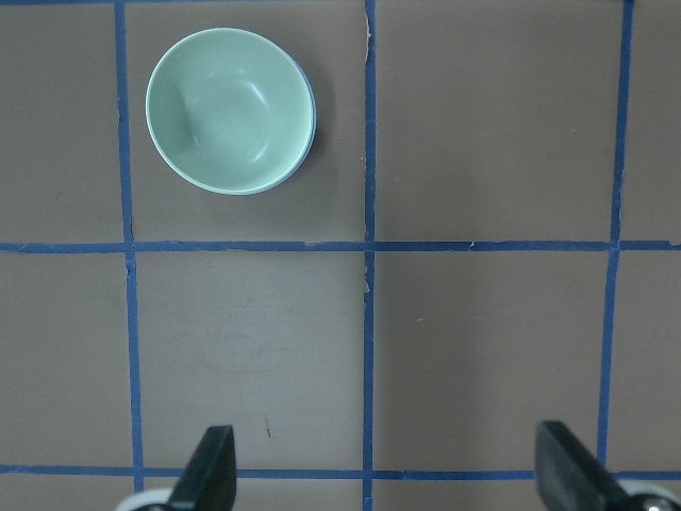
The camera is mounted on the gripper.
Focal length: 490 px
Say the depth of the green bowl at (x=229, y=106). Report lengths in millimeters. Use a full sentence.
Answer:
From the lens, the green bowl at (x=229, y=106) is about 464 mm away.
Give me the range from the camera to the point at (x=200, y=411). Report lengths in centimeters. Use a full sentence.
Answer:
In this image, the depth of the point at (x=200, y=411) is roughly 51.1 cm.
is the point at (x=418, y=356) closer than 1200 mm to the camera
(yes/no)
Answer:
yes
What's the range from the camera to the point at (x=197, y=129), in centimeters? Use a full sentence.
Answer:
The point at (x=197, y=129) lies at roughly 46.1 cm from the camera.
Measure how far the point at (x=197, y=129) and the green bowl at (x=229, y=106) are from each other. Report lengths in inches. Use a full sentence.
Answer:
The segment joining the point at (x=197, y=129) and the green bowl at (x=229, y=106) has a length of 1.4 in.
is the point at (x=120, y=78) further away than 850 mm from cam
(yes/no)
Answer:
no
